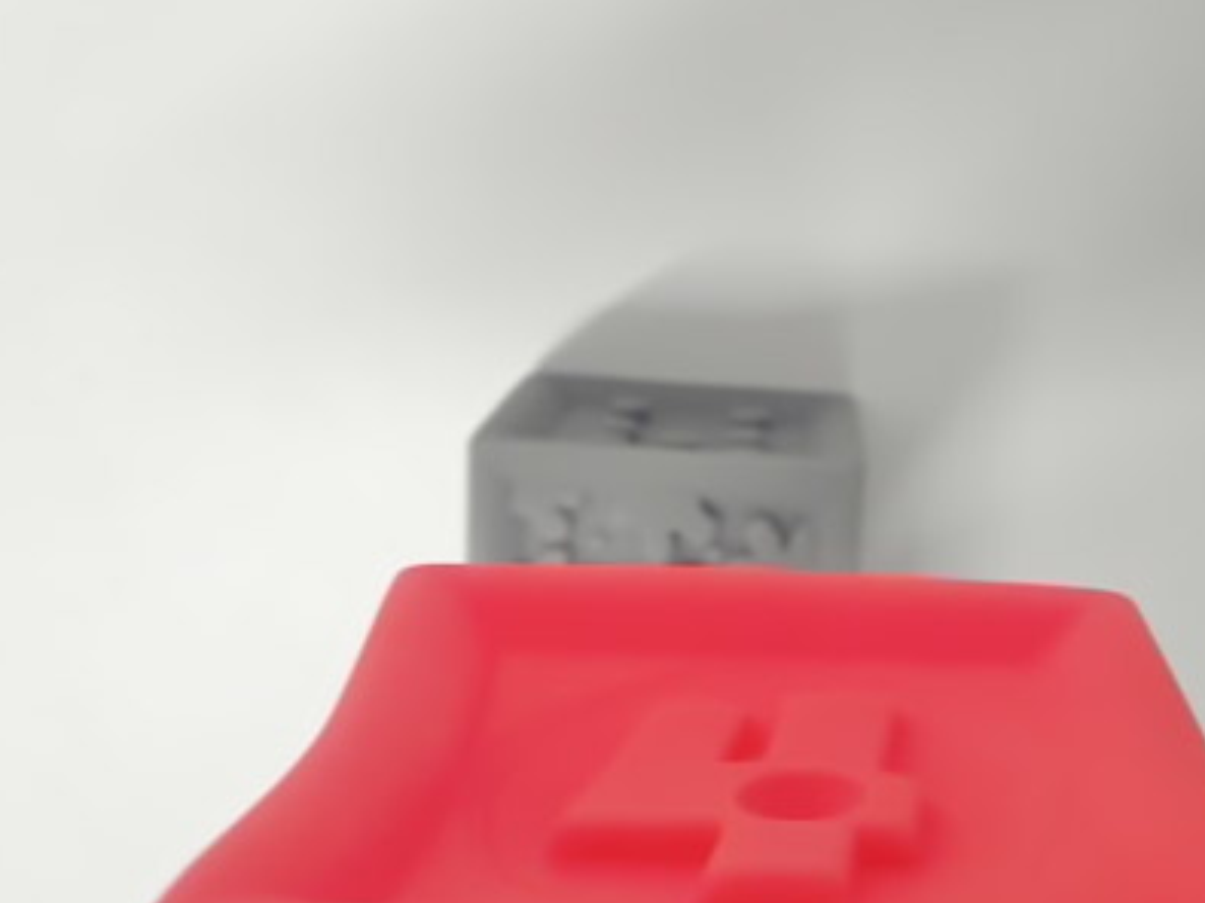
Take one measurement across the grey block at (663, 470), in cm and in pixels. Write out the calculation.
Physical size ≈ 5.4 cm
Edge pixels: (470, 466), (861, 475)
Apparent size = √((861 − 470)² + (475 − 466)²) = 391 px
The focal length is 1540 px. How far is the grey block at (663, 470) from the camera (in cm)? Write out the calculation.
Depth = focal length × physical size ÷ apparent size = 1540 × 5.4 ÷ 391 = 21.3 cm
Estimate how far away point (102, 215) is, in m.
0.253
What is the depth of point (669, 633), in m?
0.105
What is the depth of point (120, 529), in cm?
26.9
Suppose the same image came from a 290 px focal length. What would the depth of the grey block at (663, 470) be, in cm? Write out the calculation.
Depth = focal length × physical size ÷ apparent size = 290 × 5.4 ÷ 391 = 4.0 cm
